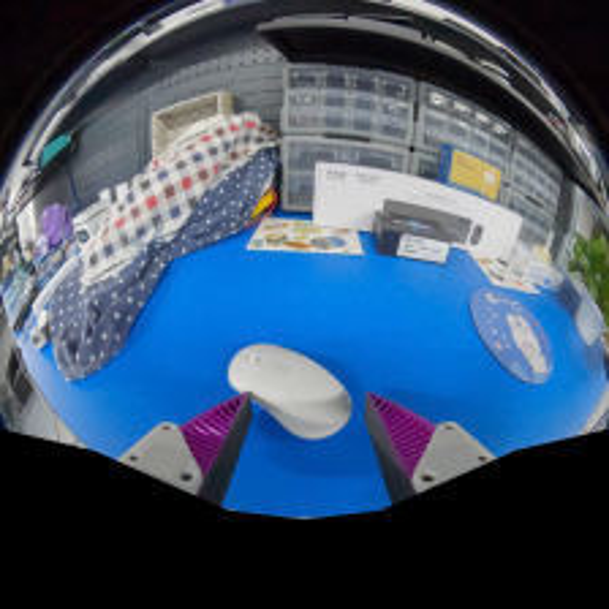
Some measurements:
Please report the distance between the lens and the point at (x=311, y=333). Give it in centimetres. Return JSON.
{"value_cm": 27}
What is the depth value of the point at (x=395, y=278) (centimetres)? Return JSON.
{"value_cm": 36}
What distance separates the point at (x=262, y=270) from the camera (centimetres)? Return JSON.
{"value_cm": 36}
